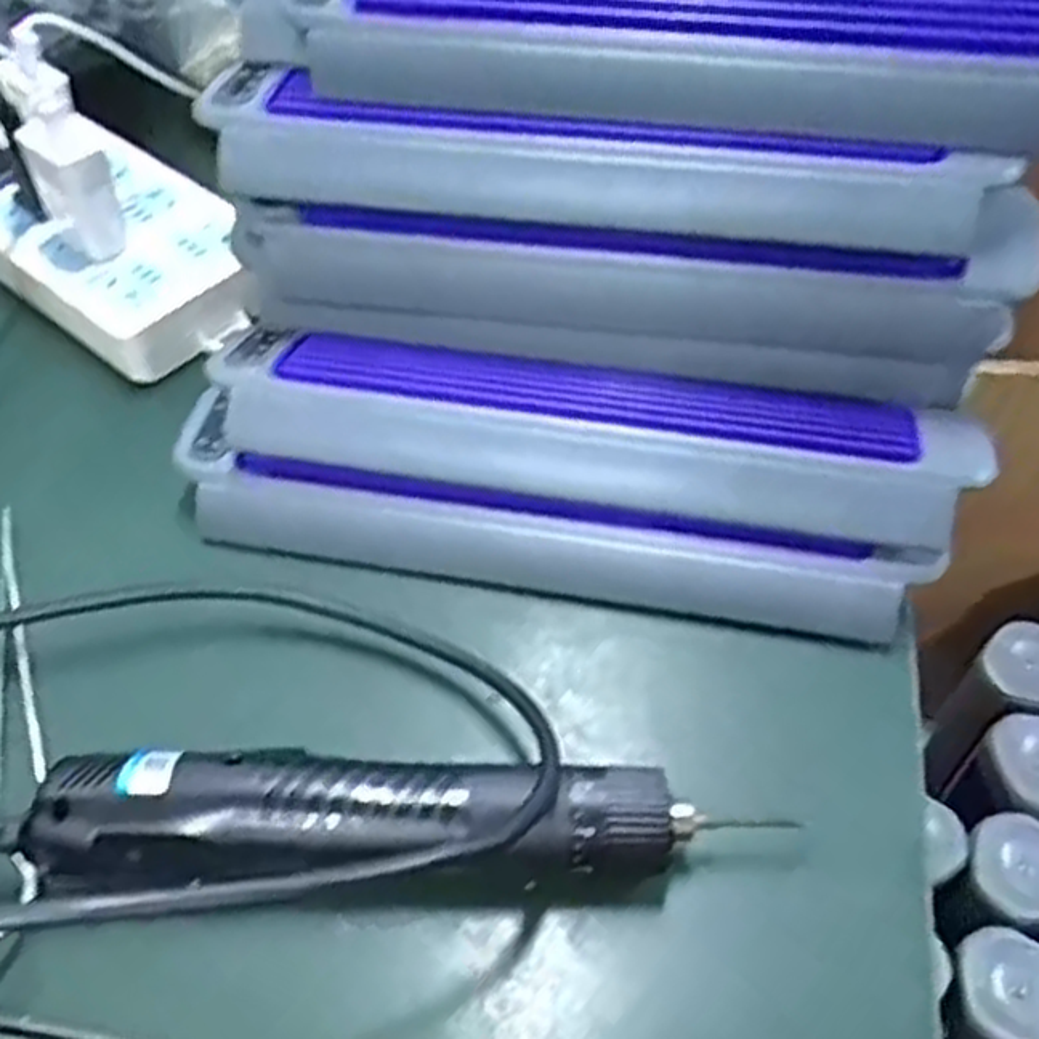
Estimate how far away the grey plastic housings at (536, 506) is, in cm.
42.6
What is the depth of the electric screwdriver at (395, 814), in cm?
34.6
